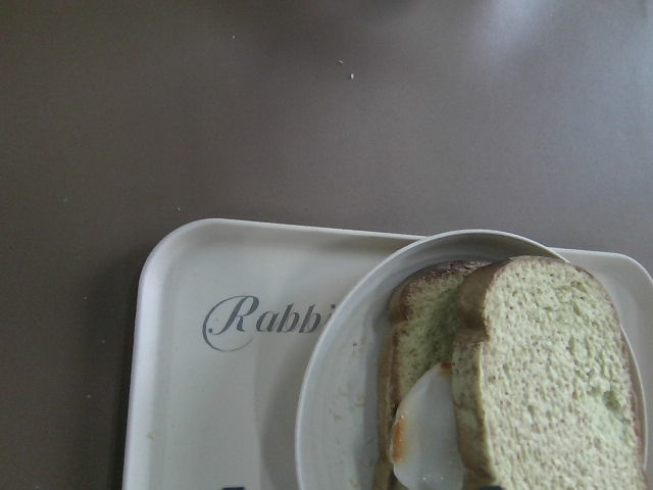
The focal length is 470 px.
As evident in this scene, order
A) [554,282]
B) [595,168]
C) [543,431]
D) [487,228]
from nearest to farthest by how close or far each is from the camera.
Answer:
[543,431]
[554,282]
[487,228]
[595,168]

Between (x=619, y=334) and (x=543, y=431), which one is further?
(x=619, y=334)

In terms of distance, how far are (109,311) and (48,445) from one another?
0.062 metres

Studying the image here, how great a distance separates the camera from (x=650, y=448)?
293mm

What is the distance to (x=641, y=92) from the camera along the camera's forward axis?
0.342 metres

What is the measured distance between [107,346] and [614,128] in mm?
346

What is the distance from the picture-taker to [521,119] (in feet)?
1.007

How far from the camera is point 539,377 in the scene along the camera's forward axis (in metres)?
0.221

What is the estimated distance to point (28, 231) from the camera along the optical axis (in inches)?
8.54

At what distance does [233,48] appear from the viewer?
0.258 m

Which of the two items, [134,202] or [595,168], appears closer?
[134,202]

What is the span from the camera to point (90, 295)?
0.220m

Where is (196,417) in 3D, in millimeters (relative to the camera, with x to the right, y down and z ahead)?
(-62, 80, 225)

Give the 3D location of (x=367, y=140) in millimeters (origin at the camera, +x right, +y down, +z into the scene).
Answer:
(23, -62, 273)

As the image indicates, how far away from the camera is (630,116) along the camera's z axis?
0.335 meters

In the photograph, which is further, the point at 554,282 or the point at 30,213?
the point at 554,282

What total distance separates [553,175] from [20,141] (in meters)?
0.303

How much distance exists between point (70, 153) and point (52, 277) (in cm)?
6.0

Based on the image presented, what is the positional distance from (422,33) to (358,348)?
197 mm

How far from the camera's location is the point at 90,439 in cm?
21.2

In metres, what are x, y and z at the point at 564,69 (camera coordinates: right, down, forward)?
(0.163, -0.122, 0.324)

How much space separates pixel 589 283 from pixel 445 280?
7.8cm

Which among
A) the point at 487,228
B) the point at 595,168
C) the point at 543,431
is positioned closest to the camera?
the point at 543,431
